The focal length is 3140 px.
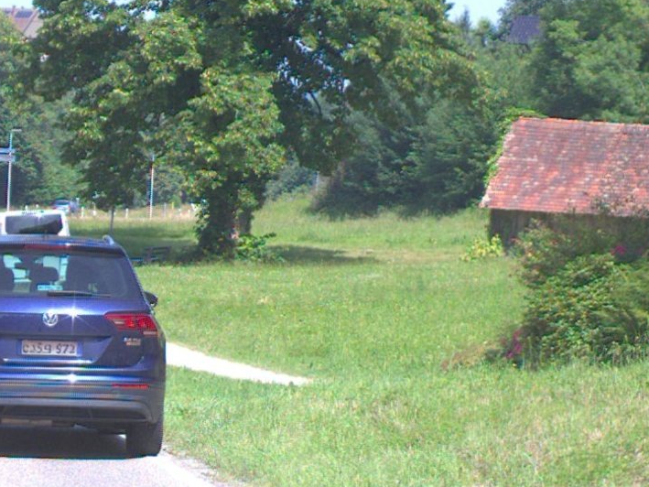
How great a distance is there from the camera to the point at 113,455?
23.4 meters

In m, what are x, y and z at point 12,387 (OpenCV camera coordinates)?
(-2.17, 1.00, 21.69)

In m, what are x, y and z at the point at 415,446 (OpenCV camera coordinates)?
(0.59, 1.32, 20.55)

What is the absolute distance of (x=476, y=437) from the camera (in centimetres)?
1966

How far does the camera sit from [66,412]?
71.8 ft

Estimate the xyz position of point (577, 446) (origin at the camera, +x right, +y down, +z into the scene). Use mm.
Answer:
(1455, 1162, 18116)

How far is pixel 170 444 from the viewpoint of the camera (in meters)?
22.3

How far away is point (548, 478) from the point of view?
17211mm

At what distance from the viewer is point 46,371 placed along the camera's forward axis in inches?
860

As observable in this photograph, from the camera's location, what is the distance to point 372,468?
1940 centimetres

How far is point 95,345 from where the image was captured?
2192 centimetres

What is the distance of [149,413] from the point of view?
21.9m
